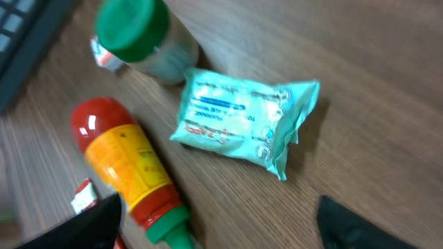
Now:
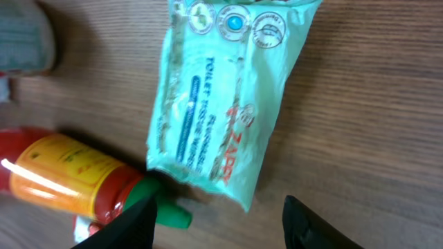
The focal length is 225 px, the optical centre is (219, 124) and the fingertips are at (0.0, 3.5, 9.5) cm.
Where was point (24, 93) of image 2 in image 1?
[130, 77]
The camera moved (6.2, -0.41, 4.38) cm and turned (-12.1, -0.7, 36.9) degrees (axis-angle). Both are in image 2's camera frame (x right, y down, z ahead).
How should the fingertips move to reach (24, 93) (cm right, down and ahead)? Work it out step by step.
In image 1: (130, 77)
Lens distortion: small
Without the rotation = (130, 77) rotated by (12.1, 0.7, -36.9) degrees = (104, 95)
Shift in x = 104 − 24 = 80 px
Pixels from centre = 104 − 219 = -115 px
Depth = (focal length × move right − pixels from centre × move ahead) ÷ shift = (225 × 6.2 − (-115) × 4.38) ÷ 80 = (1395 − (-503.7)) ÷ 80 = 1898.7 ÷ 80 = 23.7 cm
Right of the camera ≈ -20.8 cm
Down from the camera ≈ -3.3 cm
From the fingertips = (right, down, depth) − fingertips = (-20.8, -3.3, 23.7) − (0.0, 3.5, 9.5) = (-20.8, -6.8, 14.2) cm
If I closed now, would that point be between the fingertips? no
